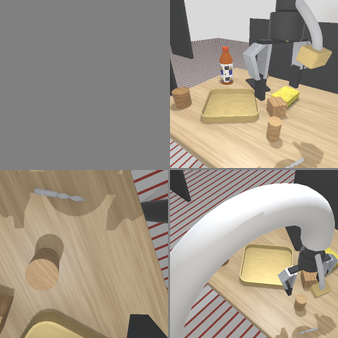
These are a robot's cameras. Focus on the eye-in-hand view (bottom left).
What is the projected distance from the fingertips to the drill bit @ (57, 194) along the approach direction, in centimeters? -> 15.0 centimeters.
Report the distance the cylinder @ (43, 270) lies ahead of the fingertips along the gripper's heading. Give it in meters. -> 0.095 meters.
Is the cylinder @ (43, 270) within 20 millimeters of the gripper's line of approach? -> Yes.
